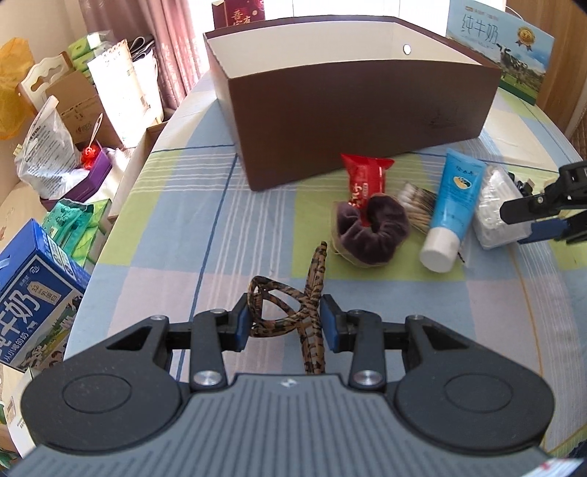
[INFO] measured depth of the red snack packet (metres): 0.228
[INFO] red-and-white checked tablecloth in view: false
[INFO] checked tablecloth in frame: true
